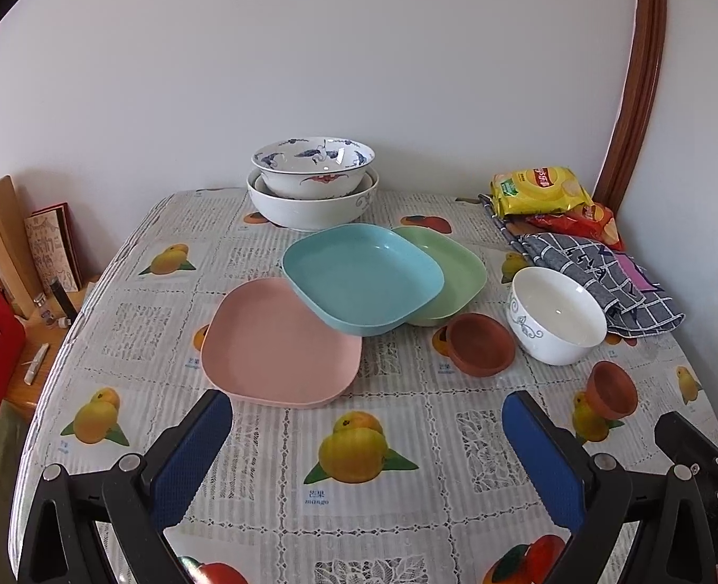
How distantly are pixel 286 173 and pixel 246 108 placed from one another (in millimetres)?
225

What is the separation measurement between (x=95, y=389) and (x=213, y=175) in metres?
0.44

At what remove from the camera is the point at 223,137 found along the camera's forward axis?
1.647 feet

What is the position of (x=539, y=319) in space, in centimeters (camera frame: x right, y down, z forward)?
(21.1, 3.1, 33.7)

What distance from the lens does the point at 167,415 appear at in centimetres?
23.6

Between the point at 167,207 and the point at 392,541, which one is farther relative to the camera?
the point at 167,207

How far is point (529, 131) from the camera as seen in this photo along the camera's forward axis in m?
0.54

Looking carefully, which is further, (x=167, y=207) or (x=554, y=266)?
(x=167, y=207)

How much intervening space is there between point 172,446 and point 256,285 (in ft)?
0.89

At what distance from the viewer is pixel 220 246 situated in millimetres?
418

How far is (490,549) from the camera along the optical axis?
0.17m

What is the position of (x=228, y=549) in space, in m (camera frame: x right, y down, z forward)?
(-0.094, 0.180, 0.162)

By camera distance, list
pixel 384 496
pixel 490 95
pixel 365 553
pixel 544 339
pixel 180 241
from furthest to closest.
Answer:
1. pixel 490 95
2. pixel 180 241
3. pixel 544 339
4. pixel 384 496
5. pixel 365 553

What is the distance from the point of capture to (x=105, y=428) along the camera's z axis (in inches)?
8.27

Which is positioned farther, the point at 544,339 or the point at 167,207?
the point at 167,207

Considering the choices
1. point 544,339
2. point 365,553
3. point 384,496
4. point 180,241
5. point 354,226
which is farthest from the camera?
point 180,241

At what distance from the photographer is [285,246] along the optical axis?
0.43m

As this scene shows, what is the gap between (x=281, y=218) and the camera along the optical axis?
0.41 metres

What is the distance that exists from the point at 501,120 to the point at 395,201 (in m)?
0.27

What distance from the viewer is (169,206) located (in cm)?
50.4

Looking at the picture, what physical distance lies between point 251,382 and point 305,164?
0.39 m

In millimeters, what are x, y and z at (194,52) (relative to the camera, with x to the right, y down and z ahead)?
(-284, -412, 389)

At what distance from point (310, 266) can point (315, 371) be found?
0.364ft
